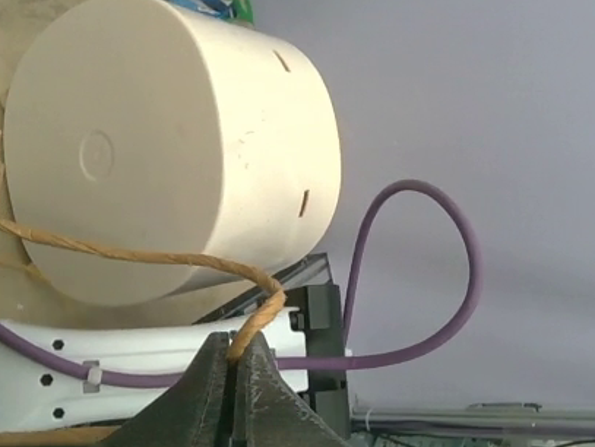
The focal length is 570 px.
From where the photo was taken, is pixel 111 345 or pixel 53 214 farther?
pixel 53 214

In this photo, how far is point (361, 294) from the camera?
0.980 metres

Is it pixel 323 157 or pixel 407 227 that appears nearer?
pixel 323 157

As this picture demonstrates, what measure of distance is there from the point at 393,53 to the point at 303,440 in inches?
33.11

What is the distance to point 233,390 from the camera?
0.103 meters

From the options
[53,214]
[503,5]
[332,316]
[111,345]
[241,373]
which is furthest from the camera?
[503,5]

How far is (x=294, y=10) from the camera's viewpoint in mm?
913

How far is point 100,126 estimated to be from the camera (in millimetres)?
408

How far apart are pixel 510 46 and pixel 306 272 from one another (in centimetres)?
44.6

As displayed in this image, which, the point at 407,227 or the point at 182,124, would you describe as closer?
the point at 182,124

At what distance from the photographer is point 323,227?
491mm

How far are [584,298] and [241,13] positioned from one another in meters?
0.640

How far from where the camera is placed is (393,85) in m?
0.869

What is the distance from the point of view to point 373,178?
91.4 centimetres

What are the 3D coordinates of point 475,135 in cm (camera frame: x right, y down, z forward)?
(25.4, -12.6, 83.0)

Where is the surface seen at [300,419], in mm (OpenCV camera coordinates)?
(0, 30, 86)

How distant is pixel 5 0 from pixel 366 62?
522 mm

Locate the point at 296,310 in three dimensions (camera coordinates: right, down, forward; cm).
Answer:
(-0.1, 5.3, 34.5)

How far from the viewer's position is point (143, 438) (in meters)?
0.077

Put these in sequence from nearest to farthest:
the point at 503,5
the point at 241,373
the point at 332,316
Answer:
the point at 241,373 → the point at 332,316 → the point at 503,5

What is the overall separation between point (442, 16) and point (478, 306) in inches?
16.84

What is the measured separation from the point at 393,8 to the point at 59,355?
726 mm

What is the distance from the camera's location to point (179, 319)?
657 mm
